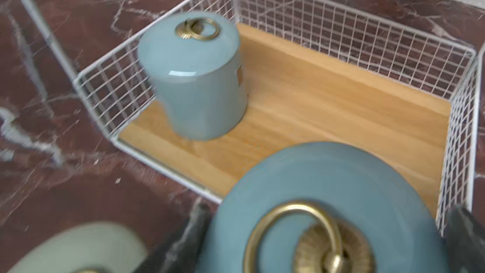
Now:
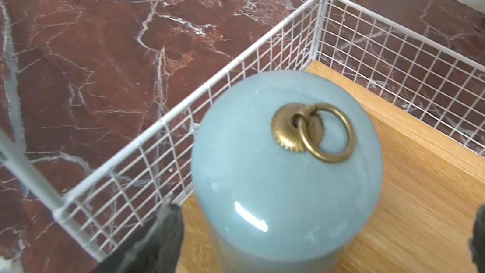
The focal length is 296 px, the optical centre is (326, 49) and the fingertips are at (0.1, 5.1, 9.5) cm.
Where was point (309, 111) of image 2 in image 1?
[193, 21]
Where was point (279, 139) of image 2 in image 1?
[179, 35]
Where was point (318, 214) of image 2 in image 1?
[199, 61]
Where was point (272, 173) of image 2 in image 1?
[176, 48]
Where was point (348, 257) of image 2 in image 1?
[248, 117]
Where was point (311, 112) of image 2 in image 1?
[195, 21]
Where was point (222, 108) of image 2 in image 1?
[151, 31]
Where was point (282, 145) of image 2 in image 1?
[181, 37]
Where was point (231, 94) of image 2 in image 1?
[156, 25]
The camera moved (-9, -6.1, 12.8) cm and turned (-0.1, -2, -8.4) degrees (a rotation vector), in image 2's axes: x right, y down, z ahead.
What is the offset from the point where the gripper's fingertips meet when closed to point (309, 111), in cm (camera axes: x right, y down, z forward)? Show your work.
Match in image 1: (193, 21)
Lens distortion: small
Without the rotation = (193, 21) rotated by (0.1, 2, 8.4) degrees = (211, 3)
Shift in y = 3 − 111 = -108 px
Pixels from centre = 3 − 49 = -46 px
Depth = (focal length × move down − pixels from centre × move ahead) ÷ shift = (296 × (-6.1) − (-46) × 12.8) ÷ (-108) = (-1805.6 − (-588.8)) ÷ (-108) = -1216.8 ÷ (-108) = 11.3 cm
Right of the camera ≈ -0.7 cm
Down from the camera ≈ 2.2 cm
Offset = (right, down, depth) − fingertips = (-0.7, 2.2, 11.3) − (0.1, 5.1, 9.5) = (-0.8, -2.9, 1.8) cm
Would closing now pinch that exact spot? no
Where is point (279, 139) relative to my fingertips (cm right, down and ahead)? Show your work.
Match in image 1: (179, 35)
Lens distortion: small
Without the rotation = (179, 35) rotated by (0.1, 2, 8.4) degrees = (195, 14)
Shift in y = 14 − 139 = -125 px
Pixels from centre = 14 − 49 = -35 px
Depth = (focal length × move down − pixels from centre × move ahead) ÷ shift = (296 × (-6.1) − (-35) × 12.8) ÷ (-125) = (-1805.6 − (-448)) ÷ (-125) = -1357.6 ÷ (-125) = 10.9 cm
Right of the camera ≈ -1.7 cm
Down from the camera ≈ 3.1 cm
Offset = (right, down, depth) − fingertips = (-1.7, 3.1, 10.9) − (0.1, 5.1, 9.5) = (-1.8, -2.0, 1.4) cm
Would closing now pinch that exact spot? no
